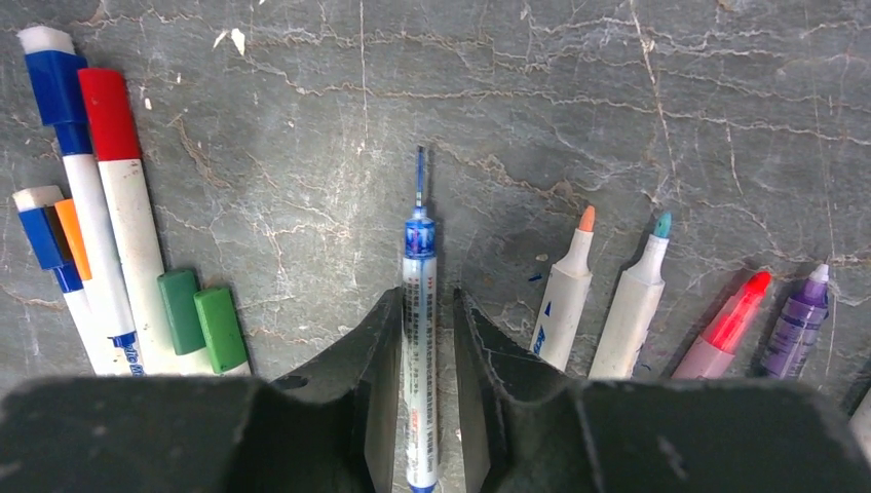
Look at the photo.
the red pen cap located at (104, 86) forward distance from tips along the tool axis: 55mm
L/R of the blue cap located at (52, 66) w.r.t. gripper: left
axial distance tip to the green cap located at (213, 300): 6mm
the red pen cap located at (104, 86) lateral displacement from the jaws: left 110mm
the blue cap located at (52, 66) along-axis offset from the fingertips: 58mm
